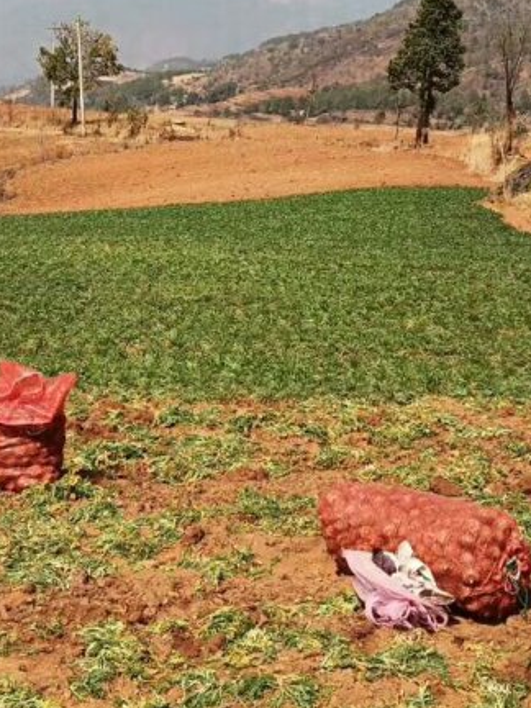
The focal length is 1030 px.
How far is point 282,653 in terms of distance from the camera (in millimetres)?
6387

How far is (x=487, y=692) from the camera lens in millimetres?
6018

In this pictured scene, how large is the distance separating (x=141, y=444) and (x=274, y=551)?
2681mm

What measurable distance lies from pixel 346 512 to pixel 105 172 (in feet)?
124

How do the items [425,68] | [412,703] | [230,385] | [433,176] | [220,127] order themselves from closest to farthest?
[412,703], [230,385], [433,176], [425,68], [220,127]

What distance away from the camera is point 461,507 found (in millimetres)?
7048

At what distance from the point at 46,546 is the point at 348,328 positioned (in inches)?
341

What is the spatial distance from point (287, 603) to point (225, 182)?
33734 millimetres

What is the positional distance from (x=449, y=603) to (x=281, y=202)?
87.7ft

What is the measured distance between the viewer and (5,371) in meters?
8.70

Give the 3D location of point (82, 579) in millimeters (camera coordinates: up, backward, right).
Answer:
(-1531, -7216, -1263)

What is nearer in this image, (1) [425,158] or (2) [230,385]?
(2) [230,385]

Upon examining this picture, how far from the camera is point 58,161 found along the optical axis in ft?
157

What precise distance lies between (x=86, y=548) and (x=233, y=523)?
49.7 inches

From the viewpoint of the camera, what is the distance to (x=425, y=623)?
6773mm

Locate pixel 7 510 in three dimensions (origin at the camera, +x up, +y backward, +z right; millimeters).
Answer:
(-1239, -8324, -2073)

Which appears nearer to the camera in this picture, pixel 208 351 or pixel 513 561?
pixel 513 561

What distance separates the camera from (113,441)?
10210mm

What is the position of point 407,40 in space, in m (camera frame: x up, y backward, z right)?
(16.26, -52.72, 7.31)

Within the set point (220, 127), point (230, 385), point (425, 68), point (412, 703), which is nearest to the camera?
point (412, 703)

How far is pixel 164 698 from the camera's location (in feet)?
19.1

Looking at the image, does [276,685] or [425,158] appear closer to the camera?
[276,685]

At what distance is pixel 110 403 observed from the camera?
11.7 metres
